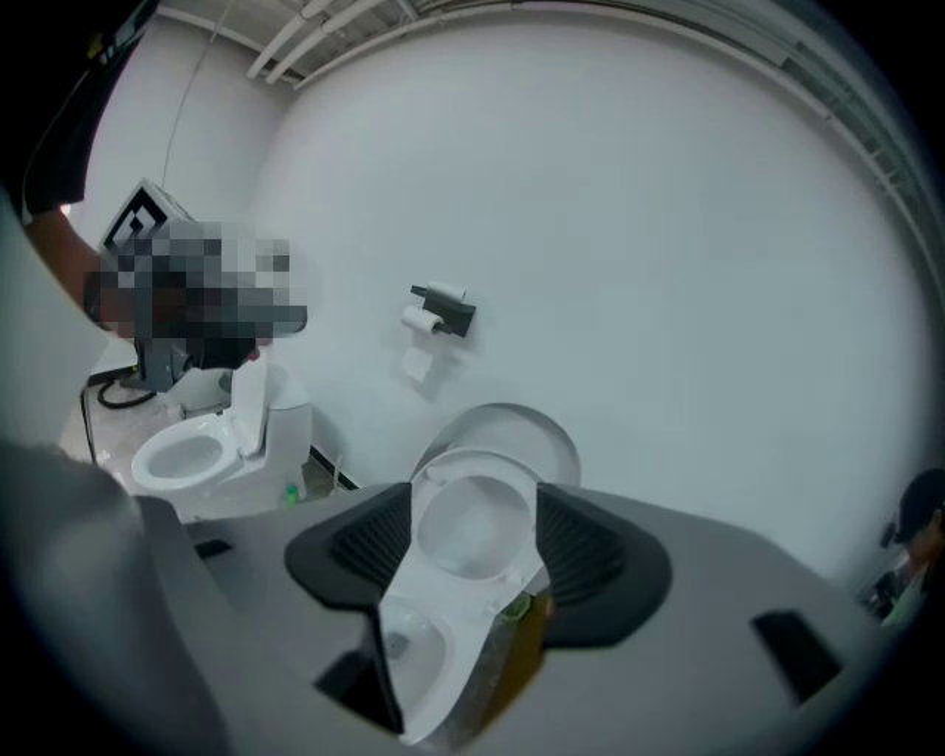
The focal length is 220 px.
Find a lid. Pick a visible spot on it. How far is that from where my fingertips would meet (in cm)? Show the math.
Where the fingertips would meet: pixel (457, 479), depth: about 10.7 cm
Lid: pixel (516, 430), depth: about 45.3 cm
Ahead = object depth - fingertip depth = 45.3 - 10.7 = 34.6 cm
Right of the fingertips: about 10.1 cm
Down from the fingertips: about 6.4 cm
Distance = sqrt(ahead^2 + right^2 + down^2) = sqrt(34.6^2 + 10.1^2 + 6.4^2) = 36.6 cm
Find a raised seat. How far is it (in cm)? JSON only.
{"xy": [476, 517], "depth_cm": 48.5}
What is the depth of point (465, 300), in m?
0.613
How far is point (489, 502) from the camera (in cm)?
47.5
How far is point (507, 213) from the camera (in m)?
0.520
